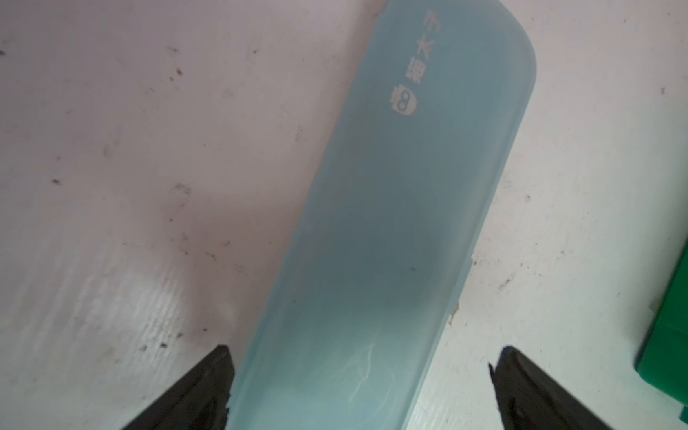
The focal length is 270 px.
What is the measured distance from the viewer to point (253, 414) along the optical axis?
0.116 m

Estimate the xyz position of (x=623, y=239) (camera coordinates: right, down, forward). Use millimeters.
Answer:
(180, 14, 164)

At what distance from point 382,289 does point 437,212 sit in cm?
4.2

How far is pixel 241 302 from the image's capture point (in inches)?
4.42

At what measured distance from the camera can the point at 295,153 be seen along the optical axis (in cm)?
11.1

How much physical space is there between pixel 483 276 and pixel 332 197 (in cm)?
9.0

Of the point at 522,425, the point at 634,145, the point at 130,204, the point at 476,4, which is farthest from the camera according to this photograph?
the point at 634,145

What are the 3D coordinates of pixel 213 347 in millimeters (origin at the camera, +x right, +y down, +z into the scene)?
(-50, 48, 112)

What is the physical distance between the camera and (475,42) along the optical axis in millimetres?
122

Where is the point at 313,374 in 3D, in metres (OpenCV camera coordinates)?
(-0.013, 0.063, 0.119)

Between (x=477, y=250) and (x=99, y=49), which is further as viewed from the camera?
(x=477, y=250)

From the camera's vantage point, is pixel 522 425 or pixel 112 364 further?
pixel 112 364

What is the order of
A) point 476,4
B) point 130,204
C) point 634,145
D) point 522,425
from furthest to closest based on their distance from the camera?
point 634,145
point 476,4
point 130,204
point 522,425

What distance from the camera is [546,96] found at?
5.41 inches

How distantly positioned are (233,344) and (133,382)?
0.114 ft

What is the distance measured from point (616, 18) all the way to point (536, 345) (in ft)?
0.602

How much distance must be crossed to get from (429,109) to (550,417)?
0.349 feet

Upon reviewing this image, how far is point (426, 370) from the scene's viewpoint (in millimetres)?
138

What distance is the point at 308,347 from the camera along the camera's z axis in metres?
0.117

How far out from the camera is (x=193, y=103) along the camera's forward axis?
10.1 centimetres

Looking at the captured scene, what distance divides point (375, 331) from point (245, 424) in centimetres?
6.2

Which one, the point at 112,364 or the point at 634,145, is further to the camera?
the point at 634,145

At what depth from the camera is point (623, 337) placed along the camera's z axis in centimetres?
17.4
